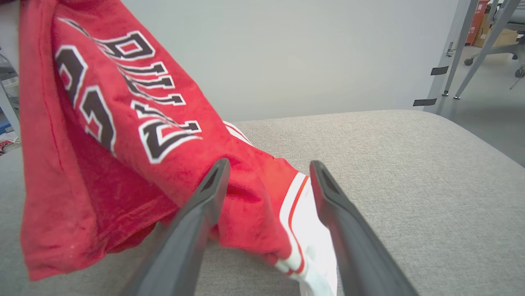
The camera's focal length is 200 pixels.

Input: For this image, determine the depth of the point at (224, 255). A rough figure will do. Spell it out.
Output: nineteen centimetres
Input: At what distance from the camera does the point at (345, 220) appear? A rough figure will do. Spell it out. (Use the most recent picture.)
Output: seven centimetres
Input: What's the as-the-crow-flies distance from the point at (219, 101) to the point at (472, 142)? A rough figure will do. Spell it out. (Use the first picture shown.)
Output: sixty centimetres
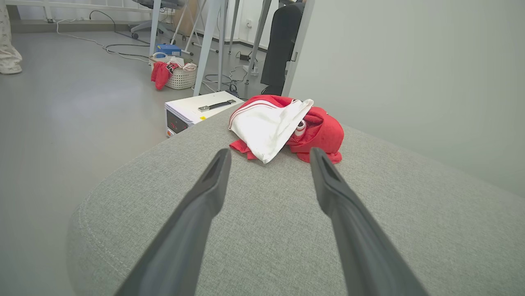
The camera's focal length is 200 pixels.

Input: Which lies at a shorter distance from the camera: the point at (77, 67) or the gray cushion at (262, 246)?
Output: the gray cushion at (262, 246)
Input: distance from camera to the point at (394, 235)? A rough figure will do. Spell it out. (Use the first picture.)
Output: nineteen centimetres
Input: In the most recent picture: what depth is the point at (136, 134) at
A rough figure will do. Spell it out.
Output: ninety-one centimetres
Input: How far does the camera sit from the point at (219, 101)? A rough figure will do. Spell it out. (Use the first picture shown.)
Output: sixty-five centimetres
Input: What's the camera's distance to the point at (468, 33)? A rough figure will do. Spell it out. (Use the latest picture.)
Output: forty-nine centimetres
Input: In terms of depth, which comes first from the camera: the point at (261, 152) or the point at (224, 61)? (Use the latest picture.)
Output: the point at (261, 152)
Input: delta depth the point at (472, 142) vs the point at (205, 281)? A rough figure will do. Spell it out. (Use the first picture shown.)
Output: fourteen centimetres
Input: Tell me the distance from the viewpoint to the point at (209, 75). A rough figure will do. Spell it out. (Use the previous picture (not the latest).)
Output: sixty-one centimetres
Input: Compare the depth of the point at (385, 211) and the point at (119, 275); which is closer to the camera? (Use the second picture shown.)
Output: the point at (119, 275)
